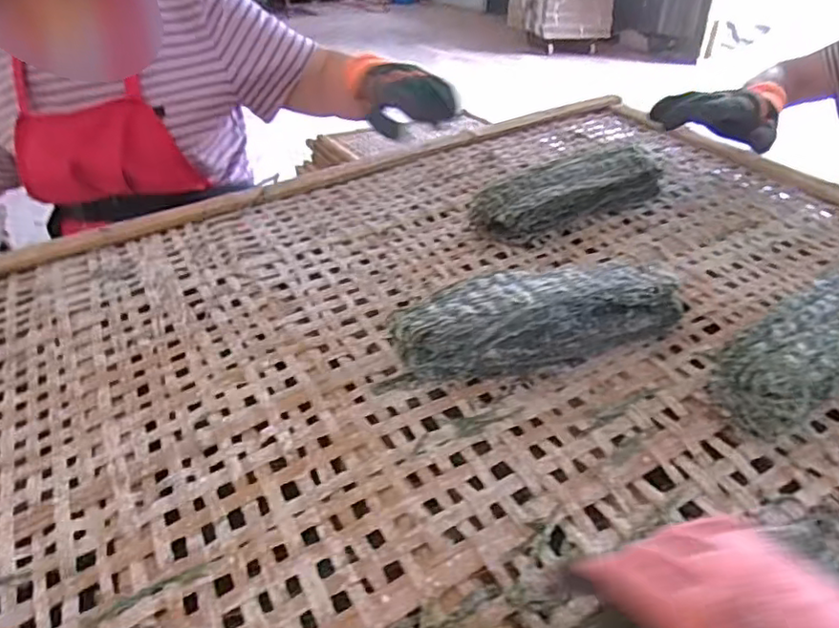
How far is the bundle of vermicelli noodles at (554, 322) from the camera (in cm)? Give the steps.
Opposite edges: (389, 333), (684, 308)
Real size: about 23.8 cm
Apparent size = sqrt((684 - 389)^2 + (333 - 308)^2) = 296 px
Focal length: about 600 px
Depth = focal length * real size / apparent size = 600 * 23.8 / 296 = 48.2 cm
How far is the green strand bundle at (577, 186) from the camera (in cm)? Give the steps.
Opposite edges: (471, 224), (656, 159)
Real size: about 21.5 cm
Apparent size = sqrt((656 - 471)^2 + (224 - 159)^2) = 196 px
Depth = focal length * real size / apparent size = 600 * 21.5 / 196 = 65.8 cm
